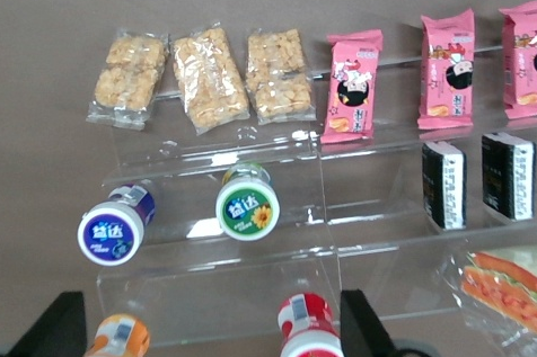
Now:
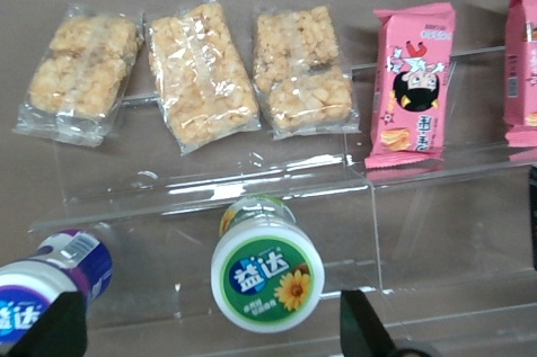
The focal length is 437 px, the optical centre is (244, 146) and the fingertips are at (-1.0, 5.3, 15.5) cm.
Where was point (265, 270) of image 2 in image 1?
[245, 206]
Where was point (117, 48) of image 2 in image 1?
[152, 62]
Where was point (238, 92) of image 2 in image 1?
[234, 93]
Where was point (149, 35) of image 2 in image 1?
[173, 51]
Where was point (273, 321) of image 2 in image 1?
[250, 234]
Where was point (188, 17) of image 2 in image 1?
[200, 38]
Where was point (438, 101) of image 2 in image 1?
[368, 100]
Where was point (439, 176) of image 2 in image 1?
[368, 149]
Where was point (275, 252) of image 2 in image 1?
[251, 196]
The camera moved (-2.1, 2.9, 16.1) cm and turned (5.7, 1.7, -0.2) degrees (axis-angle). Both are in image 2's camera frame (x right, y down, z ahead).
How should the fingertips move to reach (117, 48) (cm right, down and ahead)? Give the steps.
In image 1: (152, 62)
Lens distortion: small
Corrected for the turn = (152, 62) rotated by (-5.7, -1.7, 0.2) degrees = (140, 106)
Shift in y = 106 - 48 = 58 px
Pixels from centre = 106 - 146 = -40 px
Depth = (focal length * move down - pixels from centre * move ahead) / shift = (437 * 2.9 - (-40) * 16.1) / 58 = (1267.3 - (-644)) / 58 = 1911.3 / 58 = 33.0 cm
Right of the camera = (x - centre x) * depth / focal length = (117 - 244) * 33.0 / 437 = -9.6 cm
Down from the camera = (y - centre y) * depth / focal length = (48 - 146) * 33.0 / 437 = -7.4 cm
Offset = (right, down, depth) - fingertips = (-9.6, -7.4, 33.0) - (-1.0, 5.3, 15.5) = (-8.6, -12.7, 17.5) cm
Between the fingers? no
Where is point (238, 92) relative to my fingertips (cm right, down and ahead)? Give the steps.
In image 1: (234, 93)
Lens distortion: small
Corrected for the turn = (234, 93) rotated by (-5.7, -1.7, 0.2) degrees = (221, 137)
Shift in y = 137 - 92 = 45 px
Pixels from centre = 137 - 146 = -9 px
Depth = (focal length * move down - pixels from centre * move ahead) / shift = (437 * 2.9 - (-9) * 16.1) / 45 = (1267.3 - (-144.9)) / 45 = 1412.2 / 45 = 31.4 cm
Right of the camera = (x - centre x) * depth / focal length = (238 - 244) * 31.4 / 437 = -0.4 cm
Down from the camera = (y - centre y) * depth / focal length = (92 - 146) * 31.4 / 437 = -3.9 cm
Offset = (right, down, depth) - fingertips = (-0.4, -3.9, 31.4) - (-1.0, 5.3, 15.5) = (0.6, -9.2, 15.9) cm
Between the fingers? no
